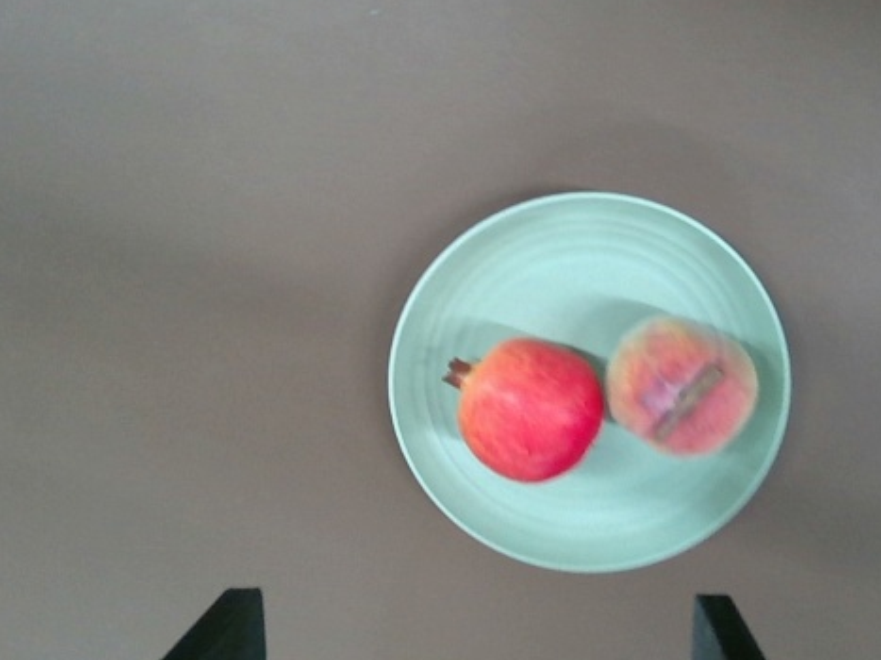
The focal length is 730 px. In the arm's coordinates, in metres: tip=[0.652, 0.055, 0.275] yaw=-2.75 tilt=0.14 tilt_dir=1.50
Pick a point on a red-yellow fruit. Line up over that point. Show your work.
Red-yellow fruit: pixel (531, 412)
Spot straight below the gripper: (534, 359)
Error right in the image ~ -0.002 m
Error up in the image ~ -0.022 m
Image right, in the arm's axes = (cos(yaw), sin(yaw)) = (cos(-2.75), sin(-2.75)) = (-0.924, -0.382)
Image up, in the arm's axes = (-sin(yaw), cos(yaw)) = (0.382, -0.924)
Move = error right * image right + error up * image up = -0.002 * (-0.924, -0.382) + (-0.022) * (0.382, -0.924) = (-0.007, 0.021) m
New position = tip + move = (0.652, 0.055) + (-0.007, 0.021) = (0.645, 0.076) m
Distance to move = sqrt((-0.007)**2 + 0.021**2) = 0.022 m
Lined up to begin with (within 0.02 m)? 0.022 >= 0.02, so no
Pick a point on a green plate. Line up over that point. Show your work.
Green plate: pixel (563, 266)
Spot straight below the gripper: (534, 359)
Error right in the image ~ 0.014 m
Error up in the image ~ 0.041 m
Image right, in the arm's axes = (cos(yaw), sin(yaw)) = (cos(-2.75), sin(-2.75)) = (-0.924, -0.382)
Image up, in the arm's axes = (-sin(yaw), cos(yaw)) = (0.382, -0.924)
Move = error right * image right + error up * image up = 0.014 * (-0.924, -0.382) + 0.041 * (0.382, -0.924) = (0.003, -0.043) m
New position = tip + move = (0.652, 0.055) + (0.003, -0.043) = (0.655, 0.012) m
Distance to move = sqrt(0.003**2 + (-0.043)**2) = 0.043 m
Lined up to begin with (within 0.02 m)? 0.043 >= 0.02, so no
